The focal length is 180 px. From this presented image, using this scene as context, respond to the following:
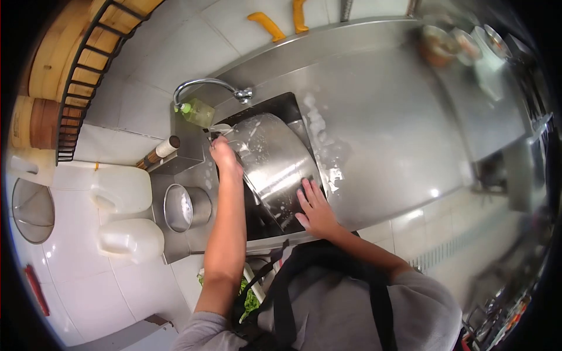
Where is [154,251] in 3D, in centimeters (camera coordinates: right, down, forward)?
(-47.1, 28.2, 48.4)

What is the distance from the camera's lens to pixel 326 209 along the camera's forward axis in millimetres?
472

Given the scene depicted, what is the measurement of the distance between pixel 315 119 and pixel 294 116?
0.291 metres

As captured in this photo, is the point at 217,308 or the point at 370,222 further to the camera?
the point at 370,222

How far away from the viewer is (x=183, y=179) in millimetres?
699

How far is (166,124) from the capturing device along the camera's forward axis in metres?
0.540

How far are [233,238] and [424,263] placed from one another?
166.8cm

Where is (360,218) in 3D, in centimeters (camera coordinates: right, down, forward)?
(23.2, 14.0, 51.0)

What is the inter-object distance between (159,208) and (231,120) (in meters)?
0.452

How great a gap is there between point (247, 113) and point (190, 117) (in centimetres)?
22.3

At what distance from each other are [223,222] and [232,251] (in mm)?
62

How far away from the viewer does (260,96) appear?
23.93 inches

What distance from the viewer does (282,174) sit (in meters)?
0.458

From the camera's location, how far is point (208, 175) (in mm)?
655

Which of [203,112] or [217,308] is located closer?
[217,308]

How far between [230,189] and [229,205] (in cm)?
3.3

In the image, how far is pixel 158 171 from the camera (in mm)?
646

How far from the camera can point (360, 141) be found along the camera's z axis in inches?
20.03

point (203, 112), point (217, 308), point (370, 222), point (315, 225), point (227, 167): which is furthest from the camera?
point (203, 112)

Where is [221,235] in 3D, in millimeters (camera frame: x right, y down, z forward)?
(-125, 122, 328)

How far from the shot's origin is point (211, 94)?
665 millimetres

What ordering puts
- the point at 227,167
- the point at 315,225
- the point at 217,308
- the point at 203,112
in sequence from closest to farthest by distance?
the point at 217,308, the point at 227,167, the point at 315,225, the point at 203,112

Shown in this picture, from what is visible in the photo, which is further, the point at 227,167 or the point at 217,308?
the point at 227,167
